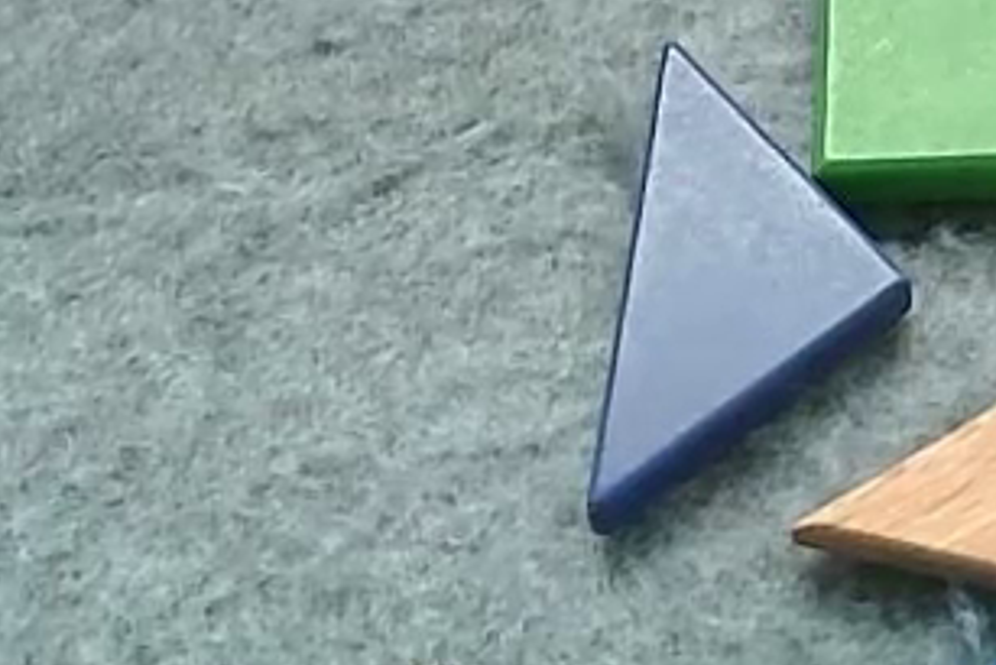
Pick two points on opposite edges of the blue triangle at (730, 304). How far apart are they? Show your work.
Physical size ≈ 3.1 cm
Opposite edges: (623, 286), (882, 330)
Apparent size = √((882 - 623)² + (330 - 286)²) = 263 px
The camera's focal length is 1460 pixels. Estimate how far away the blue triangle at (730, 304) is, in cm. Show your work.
Distance from the camera = focal length · physical size / apparent size = 1460 · 3.1 / 263 = 17.2 cm
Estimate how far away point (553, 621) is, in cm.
17.4
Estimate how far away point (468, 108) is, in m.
0.20
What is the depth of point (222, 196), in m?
0.21
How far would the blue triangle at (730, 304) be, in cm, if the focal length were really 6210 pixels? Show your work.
Distance from the camera = focal length · physical size / apparent size = 6210 · 3.1 / 263 = 73.2 cm
